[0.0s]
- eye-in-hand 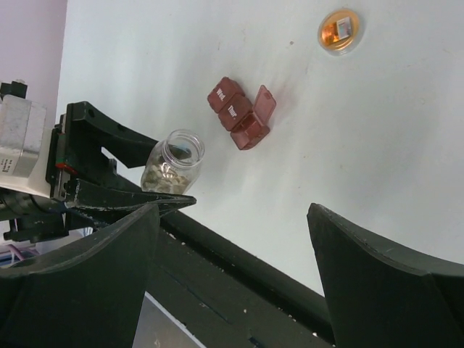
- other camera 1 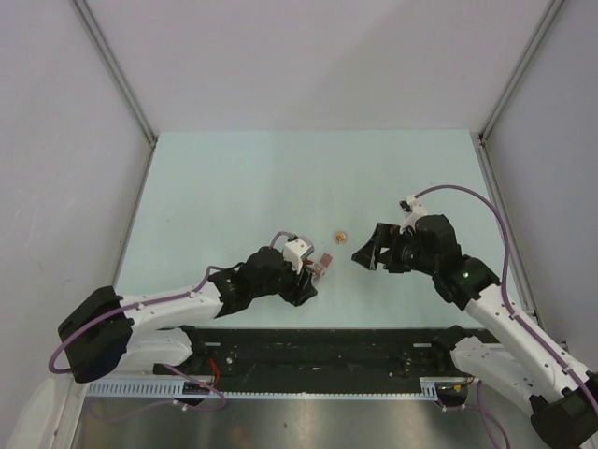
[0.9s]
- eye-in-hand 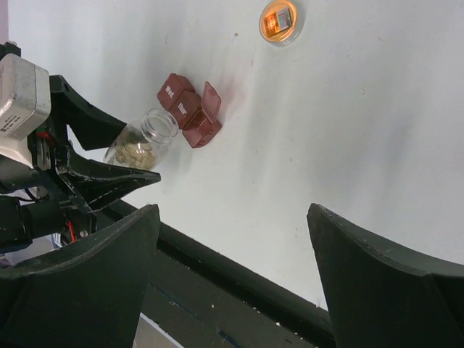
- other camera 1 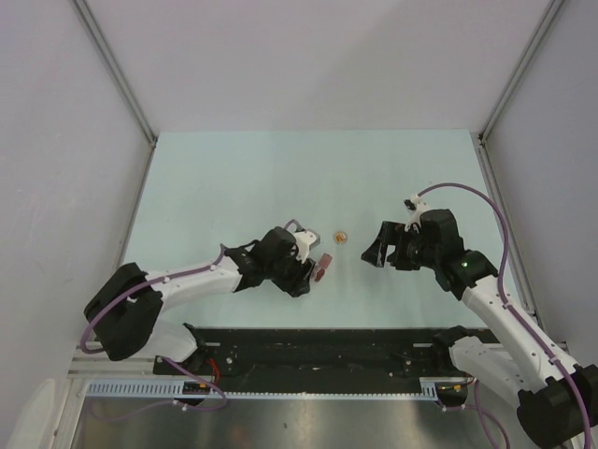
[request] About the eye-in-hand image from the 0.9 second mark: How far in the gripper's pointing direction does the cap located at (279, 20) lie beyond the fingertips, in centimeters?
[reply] 18.8 cm
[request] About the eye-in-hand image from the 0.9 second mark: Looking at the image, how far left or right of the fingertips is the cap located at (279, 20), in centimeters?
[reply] Right 4.1 cm
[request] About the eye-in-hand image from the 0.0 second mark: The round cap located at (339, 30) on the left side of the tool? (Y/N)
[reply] N
